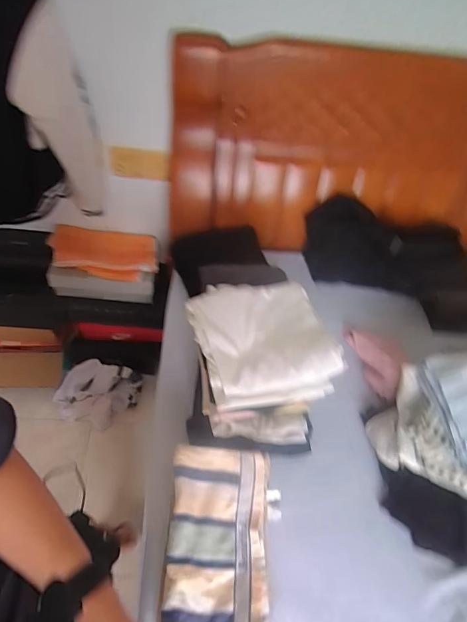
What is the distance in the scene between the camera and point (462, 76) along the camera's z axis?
3.084ft

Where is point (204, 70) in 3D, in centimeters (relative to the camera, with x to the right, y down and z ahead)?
(-6.7, -52.3, 87.0)

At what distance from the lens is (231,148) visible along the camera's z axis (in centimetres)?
99.8

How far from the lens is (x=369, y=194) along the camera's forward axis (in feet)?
3.842

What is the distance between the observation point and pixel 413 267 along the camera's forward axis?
41.06 inches

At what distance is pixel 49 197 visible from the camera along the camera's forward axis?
1011mm

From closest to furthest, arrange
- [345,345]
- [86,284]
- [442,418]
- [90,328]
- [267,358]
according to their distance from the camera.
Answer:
[267,358] → [442,418] → [345,345] → [86,284] → [90,328]

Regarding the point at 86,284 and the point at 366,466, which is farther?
the point at 86,284

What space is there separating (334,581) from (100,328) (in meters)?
1.095

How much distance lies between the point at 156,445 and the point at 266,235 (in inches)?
31.89

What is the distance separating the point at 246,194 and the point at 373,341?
0.558m

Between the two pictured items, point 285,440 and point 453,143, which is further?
point 453,143

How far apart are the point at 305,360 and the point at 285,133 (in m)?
0.639

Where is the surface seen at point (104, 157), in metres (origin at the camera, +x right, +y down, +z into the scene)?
(-0.350, -0.410, 1.025)

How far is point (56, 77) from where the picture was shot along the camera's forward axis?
2.421 ft

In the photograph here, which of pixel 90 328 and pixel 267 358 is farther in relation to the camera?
pixel 90 328

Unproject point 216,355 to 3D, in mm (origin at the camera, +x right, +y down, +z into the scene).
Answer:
(-33, 87, 694)

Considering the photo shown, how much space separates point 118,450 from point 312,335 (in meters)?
0.910

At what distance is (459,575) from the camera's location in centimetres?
67.8

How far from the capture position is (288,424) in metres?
0.732

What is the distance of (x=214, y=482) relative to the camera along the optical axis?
26.11 inches

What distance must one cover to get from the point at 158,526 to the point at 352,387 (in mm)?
718

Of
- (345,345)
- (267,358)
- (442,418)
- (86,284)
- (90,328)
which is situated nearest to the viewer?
(267,358)
